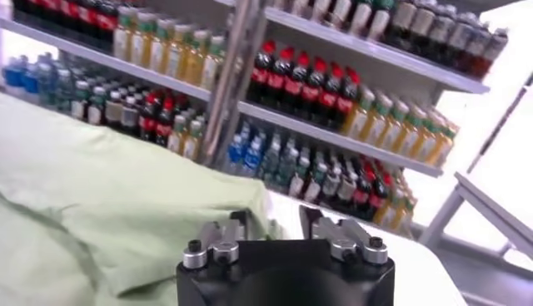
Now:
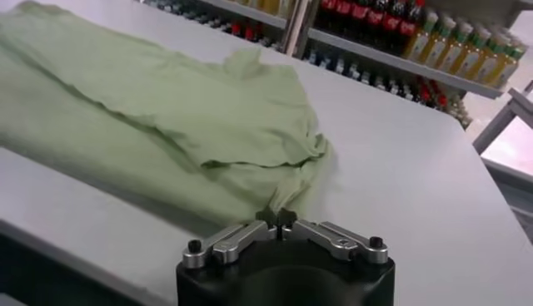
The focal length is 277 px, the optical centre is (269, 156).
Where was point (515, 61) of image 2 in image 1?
[451, 140]
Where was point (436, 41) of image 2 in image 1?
[376, 119]
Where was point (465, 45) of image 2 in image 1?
[402, 123]
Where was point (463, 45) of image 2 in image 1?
[401, 123]
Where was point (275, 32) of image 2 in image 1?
[199, 103]
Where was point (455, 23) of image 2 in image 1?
[391, 102]
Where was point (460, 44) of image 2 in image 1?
[398, 123]
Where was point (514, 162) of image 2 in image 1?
[454, 230]
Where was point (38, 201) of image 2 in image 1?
out of view
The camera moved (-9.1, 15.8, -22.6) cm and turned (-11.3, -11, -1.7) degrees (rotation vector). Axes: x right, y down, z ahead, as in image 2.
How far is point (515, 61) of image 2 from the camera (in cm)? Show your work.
Match in image 1: (451, 140)
Lens distortion: small
Without the rotation = (451, 140) rotated by (11.3, 11, 1.7) degrees = (549, 83)
Parallax in x = 549 − 515 = 34 px
Pixels from centre = 549 − 269 = 280 px
Depth = (focal length × move right − pixels from centre × move ahead) / parallax = (277 × (-9.1) − 280 × (-22.6)) / 34 = (-2520.7 − (-6328)) / 34 = 3807.3 / 34 = 112.0 cm
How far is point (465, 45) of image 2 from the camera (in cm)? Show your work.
Match in image 1: (402, 123)
Lens distortion: small
Without the rotation = (402, 123) rotated by (11.3, 11, 1.7) degrees = (486, 63)
Parallax in x = 486 − 465 = 21 px
Pixels from centre = 486 − 269 = 217 px
Depth = (focal length × move right − pixels from centre × move ahead) / parallax = (277 × (-9.1) − 217 × (-22.6)) / 21 = (-2520.7 − (-4904.2)) / 21 = 2383.5 / 21 = 113.5 cm
